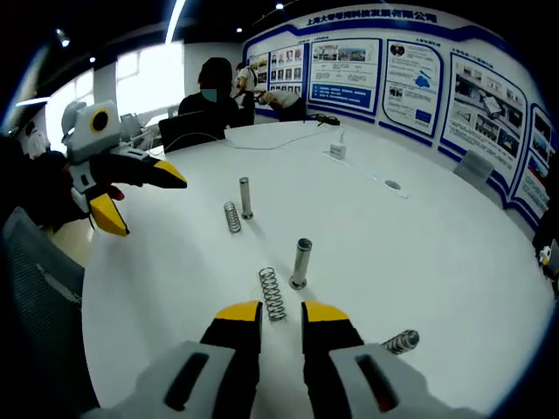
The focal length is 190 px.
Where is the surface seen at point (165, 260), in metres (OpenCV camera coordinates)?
(-0.138, 0.053, 0.181)

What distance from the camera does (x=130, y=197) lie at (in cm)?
28.8

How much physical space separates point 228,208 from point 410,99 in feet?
7.08

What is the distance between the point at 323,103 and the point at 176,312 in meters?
2.88

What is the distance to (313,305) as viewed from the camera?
0.10 meters

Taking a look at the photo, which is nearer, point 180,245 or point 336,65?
point 180,245

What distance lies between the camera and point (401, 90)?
4.362 ft

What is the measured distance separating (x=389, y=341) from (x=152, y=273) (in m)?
0.24

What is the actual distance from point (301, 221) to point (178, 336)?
0.20m

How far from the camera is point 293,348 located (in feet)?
0.39

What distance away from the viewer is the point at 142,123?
2.95 meters

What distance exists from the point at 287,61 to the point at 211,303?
11.787 ft

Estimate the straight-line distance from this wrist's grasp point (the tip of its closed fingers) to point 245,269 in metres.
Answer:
0.07

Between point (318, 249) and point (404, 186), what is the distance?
0.31m

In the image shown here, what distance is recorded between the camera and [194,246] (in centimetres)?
20.2

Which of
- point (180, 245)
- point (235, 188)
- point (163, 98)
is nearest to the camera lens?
point (180, 245)

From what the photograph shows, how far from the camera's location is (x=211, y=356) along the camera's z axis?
0.05 meters

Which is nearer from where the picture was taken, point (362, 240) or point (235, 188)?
point (362, 240)

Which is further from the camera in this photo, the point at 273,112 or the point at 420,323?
the point at 273,112

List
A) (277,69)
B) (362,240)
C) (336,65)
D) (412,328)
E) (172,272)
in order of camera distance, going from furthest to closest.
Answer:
(277,69) > (336,65) > (362,240) > (172,272) > (412,328)

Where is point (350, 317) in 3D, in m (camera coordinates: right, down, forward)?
(0.062, 0.093, 0.142)

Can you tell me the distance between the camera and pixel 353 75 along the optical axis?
1698 millimetres

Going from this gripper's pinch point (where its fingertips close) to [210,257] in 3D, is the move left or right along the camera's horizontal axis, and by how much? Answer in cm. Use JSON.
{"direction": "left", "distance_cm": 8.5}

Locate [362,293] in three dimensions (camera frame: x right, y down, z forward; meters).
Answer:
(0.080, 0.078, 0.161)

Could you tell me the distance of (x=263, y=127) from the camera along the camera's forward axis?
76.3cm

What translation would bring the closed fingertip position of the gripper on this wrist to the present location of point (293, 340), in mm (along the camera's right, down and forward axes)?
(5, 41, 0)

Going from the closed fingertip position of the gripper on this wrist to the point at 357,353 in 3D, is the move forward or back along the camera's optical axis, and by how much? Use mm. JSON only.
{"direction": "back", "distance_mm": 78}
